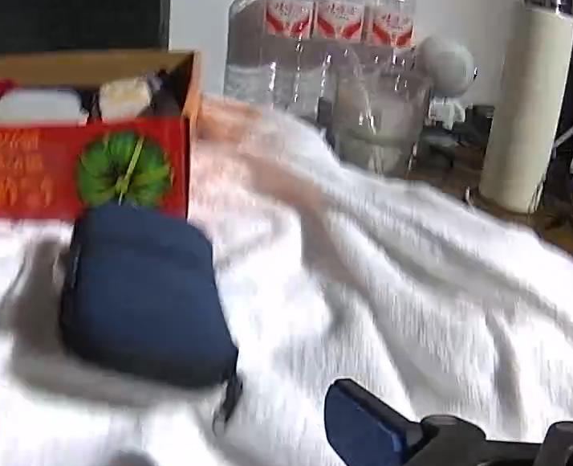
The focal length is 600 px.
the spot at (451, 313) camera distance	27.4 centimeters
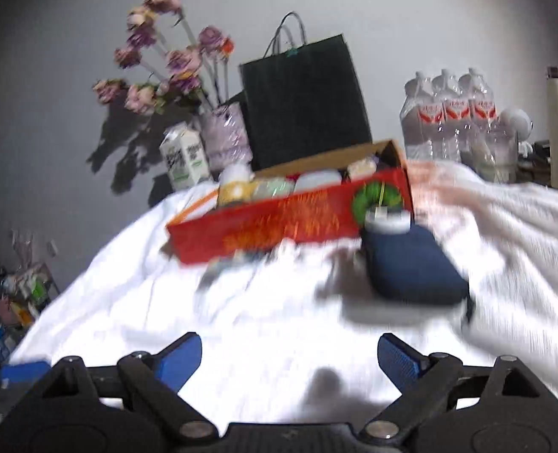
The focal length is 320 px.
the spot at (40, 239) camera distance	142.2 centimeters
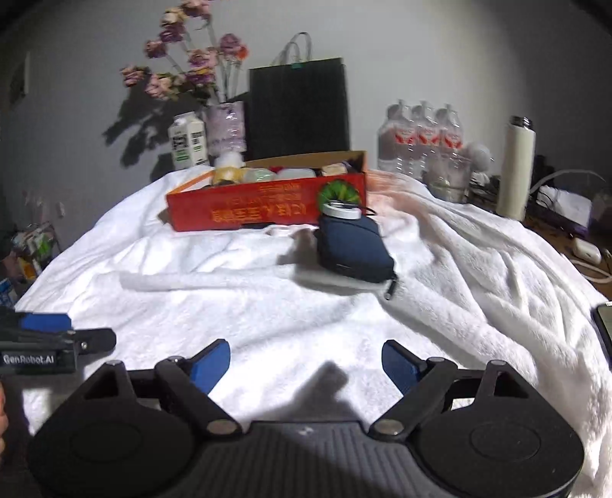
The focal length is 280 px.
the spot at (332, 335) camera distance	21.4 centimeters
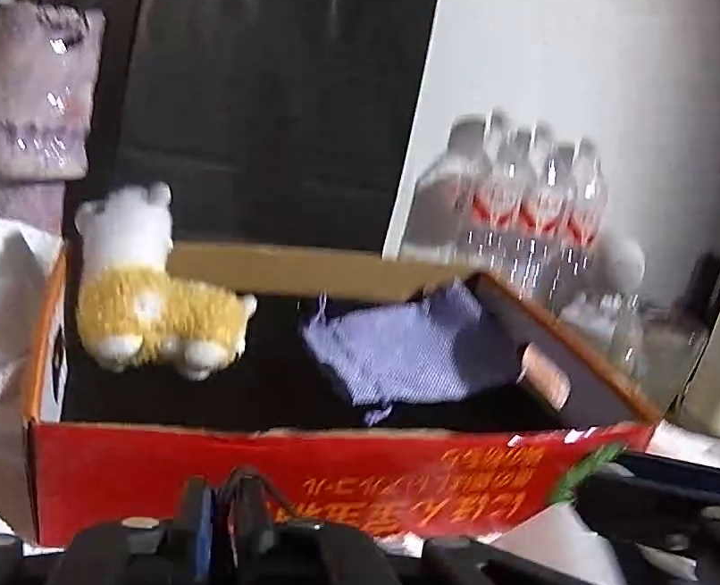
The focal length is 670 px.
the spot at (164, 387) camera distance	37.9 centimeters
